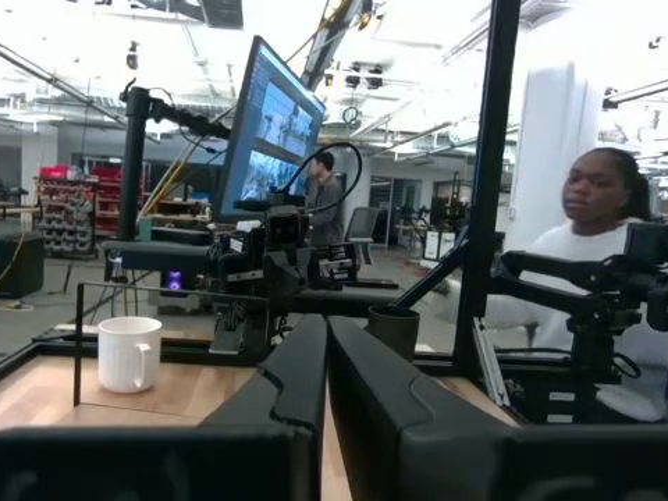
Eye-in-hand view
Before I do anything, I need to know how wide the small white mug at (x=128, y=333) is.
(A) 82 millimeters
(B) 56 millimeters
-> (A)
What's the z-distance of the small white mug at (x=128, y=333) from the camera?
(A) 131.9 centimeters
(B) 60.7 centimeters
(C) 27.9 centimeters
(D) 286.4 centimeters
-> (B)
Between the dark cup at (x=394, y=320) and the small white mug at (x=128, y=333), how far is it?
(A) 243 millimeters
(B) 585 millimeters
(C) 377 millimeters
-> (C)
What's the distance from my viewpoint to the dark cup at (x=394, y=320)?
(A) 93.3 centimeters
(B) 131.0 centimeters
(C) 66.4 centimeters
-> (C)
